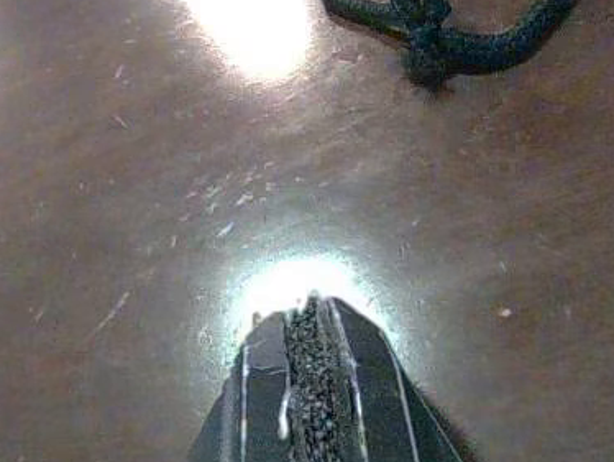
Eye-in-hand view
[request] Please determine how far apart point (x=110, y=61) and point (x=565, y=63) are. I need it in cm.
[reply] 12.3 cm
[request] Please determine how far apart point (x=222, y=429) and point (x=17, y=201) are. I need it in cm.
[reply] 12.5 cm
[request] Please determine how far apart point (x=600, y=165) and point (x=286, y=58) are. I need it in cm.
[reply] 7.7 cm
[request] 10 cm — is point (x=110, y=61) closer than that to the camera? Reply YES or NO.
[reply] NO
[request] I'm trying to tell which is farther from the camera, point (x=286, y=58) or point (x=222, y=429).
[reply] point (x=286, y=58)
